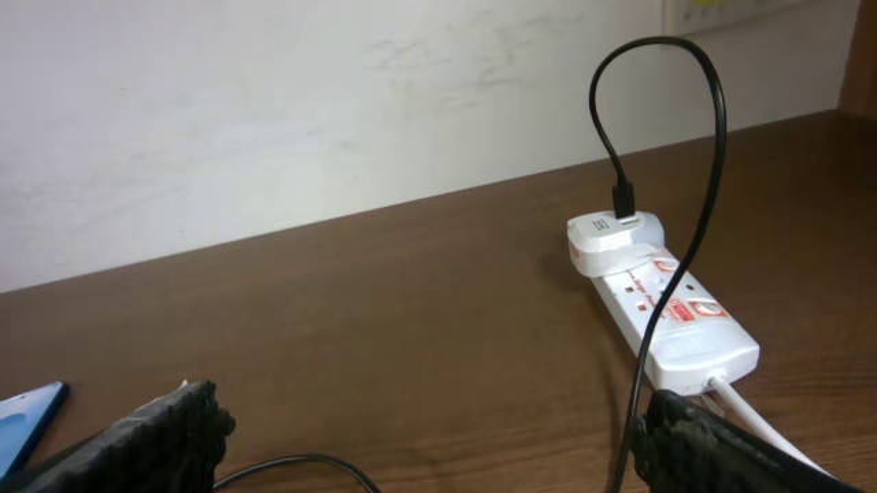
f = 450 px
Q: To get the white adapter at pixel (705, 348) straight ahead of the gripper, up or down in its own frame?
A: down
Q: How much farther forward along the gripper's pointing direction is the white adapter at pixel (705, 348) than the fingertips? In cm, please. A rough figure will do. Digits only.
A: 15
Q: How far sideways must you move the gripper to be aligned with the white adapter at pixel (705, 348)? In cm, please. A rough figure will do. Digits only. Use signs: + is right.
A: +17
